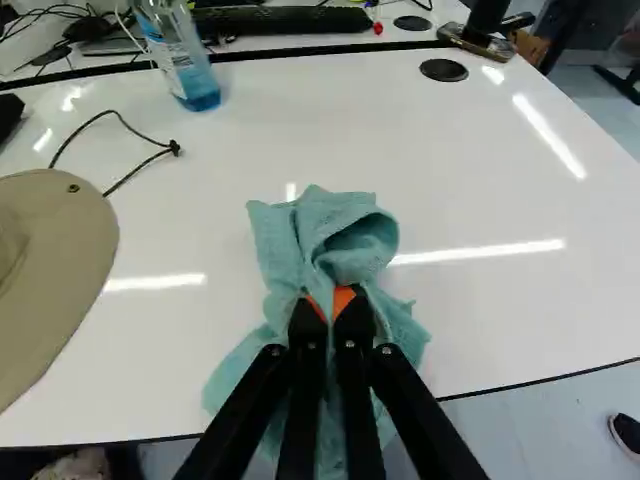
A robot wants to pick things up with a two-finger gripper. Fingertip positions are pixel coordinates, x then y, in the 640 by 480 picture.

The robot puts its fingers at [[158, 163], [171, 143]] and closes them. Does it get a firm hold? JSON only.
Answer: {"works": true}

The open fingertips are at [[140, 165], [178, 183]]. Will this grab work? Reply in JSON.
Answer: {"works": false, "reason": "misses"}

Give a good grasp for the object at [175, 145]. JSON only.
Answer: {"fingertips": [[154, 169], [174, 138]]}

